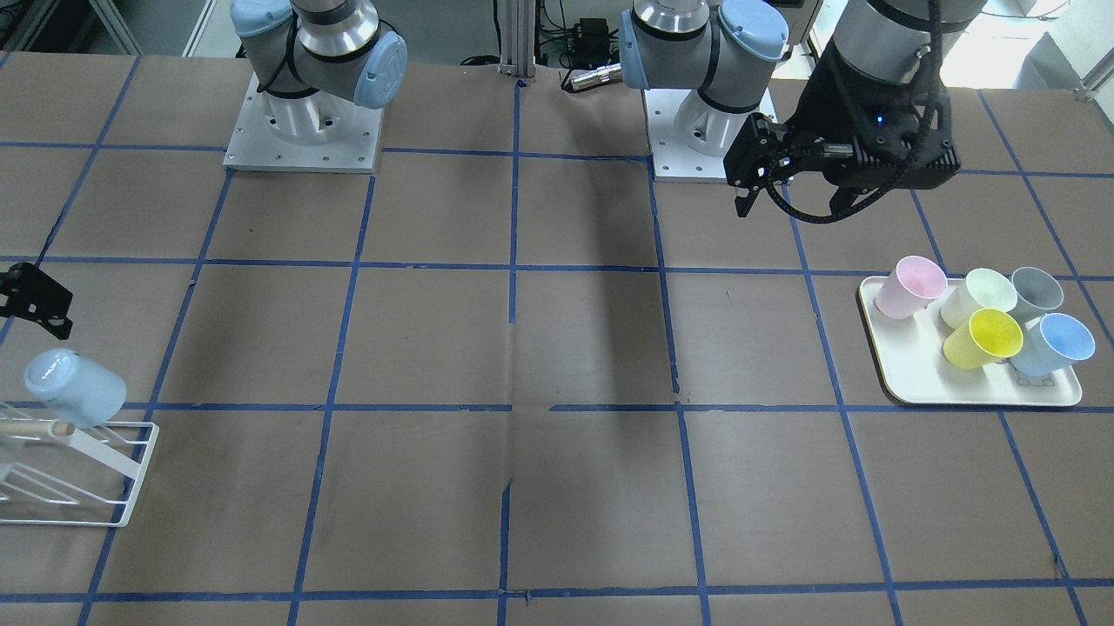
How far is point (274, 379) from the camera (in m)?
0.86
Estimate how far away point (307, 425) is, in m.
0.83
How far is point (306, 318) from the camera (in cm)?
90.7
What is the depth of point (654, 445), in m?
0.83
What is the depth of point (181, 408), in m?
0.83
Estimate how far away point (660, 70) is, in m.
0.94
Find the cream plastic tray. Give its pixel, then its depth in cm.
(912, 365), 91.1 cm
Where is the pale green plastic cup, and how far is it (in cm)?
(987, 289), 92.3 cm
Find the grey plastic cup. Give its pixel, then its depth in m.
(1038, 294), 0.926 m
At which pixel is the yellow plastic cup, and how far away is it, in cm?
(990, 334), 89.3 cm
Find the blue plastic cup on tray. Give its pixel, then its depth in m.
(1050, 348), 0.860 m
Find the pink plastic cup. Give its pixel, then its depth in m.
(915, 281), 0.940 m
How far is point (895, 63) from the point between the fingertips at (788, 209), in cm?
18.8
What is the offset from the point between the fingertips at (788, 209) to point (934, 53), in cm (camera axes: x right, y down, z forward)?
1.8, -6.3, -19.2
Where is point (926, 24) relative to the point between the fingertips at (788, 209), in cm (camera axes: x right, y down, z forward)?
0.7, -7.5, -20.2
